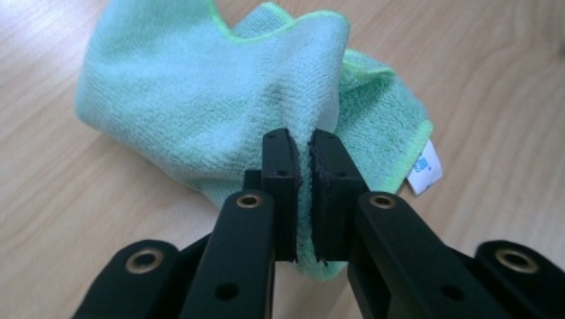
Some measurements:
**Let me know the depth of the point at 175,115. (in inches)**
The camera is 5.5 in from the point at 175,115.

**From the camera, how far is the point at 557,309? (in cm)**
Its depth is about 5.0 cm.

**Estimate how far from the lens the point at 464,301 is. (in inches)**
1.9 in from the camera.

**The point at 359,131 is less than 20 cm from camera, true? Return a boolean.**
true

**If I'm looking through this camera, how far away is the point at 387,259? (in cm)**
6.0 cm from the camera.

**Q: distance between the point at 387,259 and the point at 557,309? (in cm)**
Straight line: 2.6 cm.

